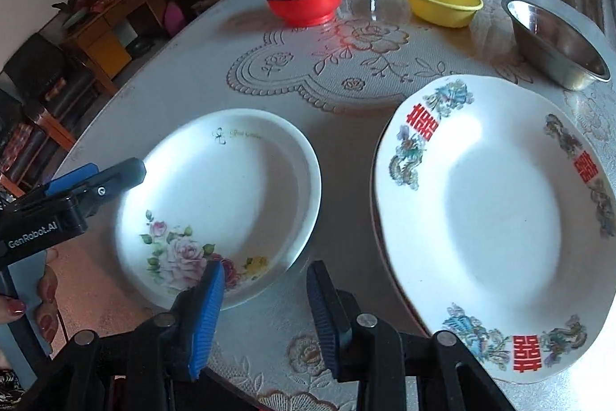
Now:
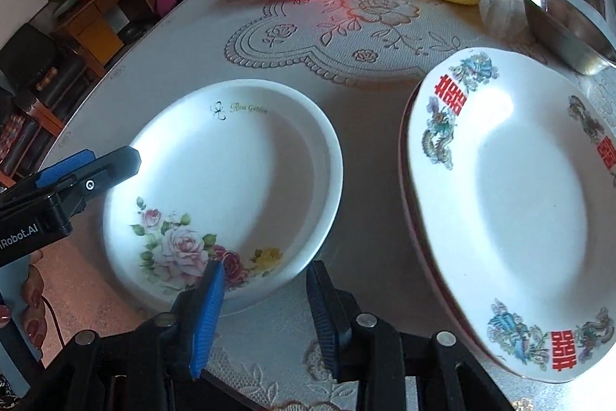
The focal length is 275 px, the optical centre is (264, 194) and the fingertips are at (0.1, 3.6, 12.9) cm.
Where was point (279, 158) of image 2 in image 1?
[271, 179]
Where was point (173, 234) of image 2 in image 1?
[177, 243]
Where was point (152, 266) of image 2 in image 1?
[158, 270]
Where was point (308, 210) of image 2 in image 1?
[292, 225]
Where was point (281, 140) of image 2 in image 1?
[272, 163]
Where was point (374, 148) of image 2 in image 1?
[354, 171]
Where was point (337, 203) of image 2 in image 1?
[314, 220]
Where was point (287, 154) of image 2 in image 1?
[277, 176]
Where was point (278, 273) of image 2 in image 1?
[265, 277]
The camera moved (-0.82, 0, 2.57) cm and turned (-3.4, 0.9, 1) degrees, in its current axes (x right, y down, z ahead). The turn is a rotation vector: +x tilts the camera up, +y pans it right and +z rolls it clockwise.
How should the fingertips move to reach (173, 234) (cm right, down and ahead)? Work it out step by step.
Match in image 1: (177, 243)
Lens distortion: small
Corrected for the turn = (177, 243) rotated by (3.4, -0.9, -1) degrees = (174, 228)
Shift in y = 228 - 234 = -6 px, too small to triangulate
Depth by eye ≈ 16.6 cm
Right of the camera ≈ -5.8 cm
Down from the camera ≈ 2.5 cm
From the fingertips = (right, down, depth) - fingertips = (-5.8, 2.5, 16.6) - (0.1, 3.6, 12.9) = (-5.9, -1.1, 3.7) cm
Between the fingers? no
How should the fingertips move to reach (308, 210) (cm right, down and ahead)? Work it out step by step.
Match in image 1: (292, 225)
Lens distortion: small
Corrected for the turn = (292, 225) rotated by (3.4, -0.9, -1) degrees = (288, 208)
Shift in x = 288 - 308 = -20 px
Pixels from centre = 288 - 264 = 24 px
Depth = (focal length * move right - pixels from centre * move ahead) / shift = (275 * (-0.82) - 24 * 2.57) / (-20) = (-225.5 - 61.68) / (-20) = -287.18 / (-20) = 14.4 cm
Right of the camera = (x - centre x) * depth / focal length = (308 - 264) * 14.4 / 275 = 2.3 cm
Down from the camera = (y - centre y) * depth / focal length = (210 - 194) * 14.4 / 275 = 0.8 cm
From the fingertips = (right, down, depth) - fingertips = (2.3, 0.8, 14.4) - (0.1, 3.6, 12.9) = (2.2, -2.8, 1.5) cm
Between the fingers? no
